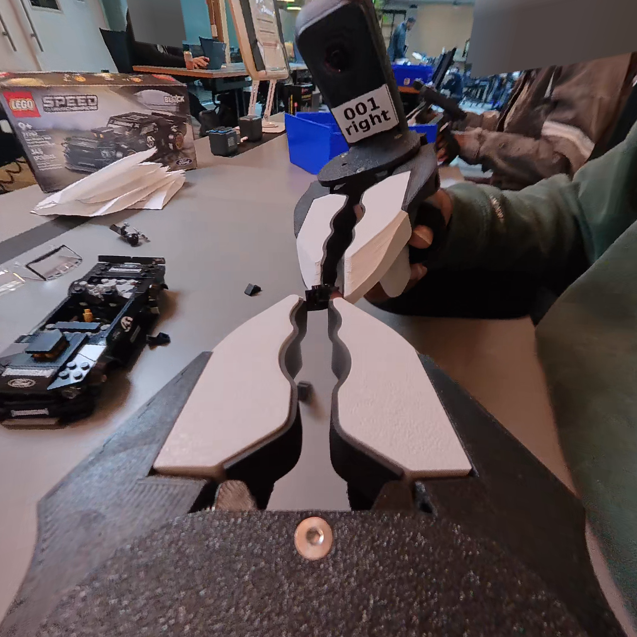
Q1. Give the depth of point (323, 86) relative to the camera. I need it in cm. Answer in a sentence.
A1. The camera is 20.1 centimeters from point (323, 86).

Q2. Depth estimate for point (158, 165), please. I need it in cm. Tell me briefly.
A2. Estimated at 48.8 centimeters.

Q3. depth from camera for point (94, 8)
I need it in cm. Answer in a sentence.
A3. It's roughly 457.3 centimeters from the lens.

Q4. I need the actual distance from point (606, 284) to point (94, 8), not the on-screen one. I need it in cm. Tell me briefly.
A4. About 711.0 centimeters, straight-line.

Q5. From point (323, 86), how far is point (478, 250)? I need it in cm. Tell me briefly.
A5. About 18.9 centimeters, straight-line.

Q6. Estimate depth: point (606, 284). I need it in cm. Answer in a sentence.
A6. I'd estimate 23.0 centimeters.

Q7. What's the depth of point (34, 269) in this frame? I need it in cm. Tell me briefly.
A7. Estimated at 32.1 centimeters.

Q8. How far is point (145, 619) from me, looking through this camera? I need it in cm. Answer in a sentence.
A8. Its depth is about 4.0 centimeters.

